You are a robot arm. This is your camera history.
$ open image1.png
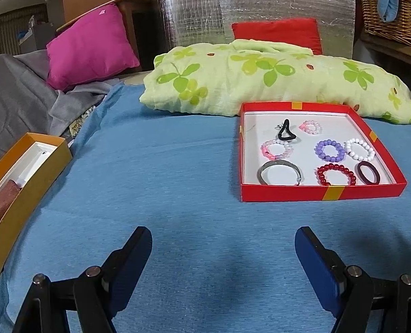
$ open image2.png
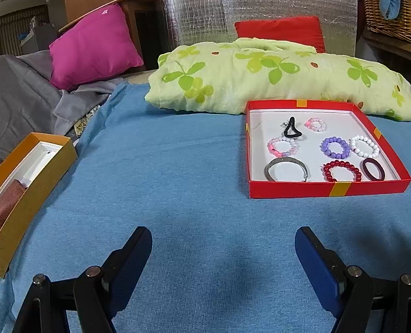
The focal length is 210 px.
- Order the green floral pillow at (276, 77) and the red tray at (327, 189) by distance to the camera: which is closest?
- the red tray
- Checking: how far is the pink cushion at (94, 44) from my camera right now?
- ~61.1cm
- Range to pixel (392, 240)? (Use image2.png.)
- ~16.7cm
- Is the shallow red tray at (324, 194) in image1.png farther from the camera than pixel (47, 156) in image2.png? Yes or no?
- no
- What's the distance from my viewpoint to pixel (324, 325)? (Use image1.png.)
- ~13.2cm
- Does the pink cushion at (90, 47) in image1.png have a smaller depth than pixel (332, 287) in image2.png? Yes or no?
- no
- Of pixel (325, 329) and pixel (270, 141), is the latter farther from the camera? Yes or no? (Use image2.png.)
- yes
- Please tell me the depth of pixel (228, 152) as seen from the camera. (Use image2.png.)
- ~36.0cm
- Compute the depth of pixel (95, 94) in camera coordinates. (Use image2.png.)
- ~63.6cm
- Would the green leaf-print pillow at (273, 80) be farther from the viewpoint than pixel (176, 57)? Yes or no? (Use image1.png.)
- no
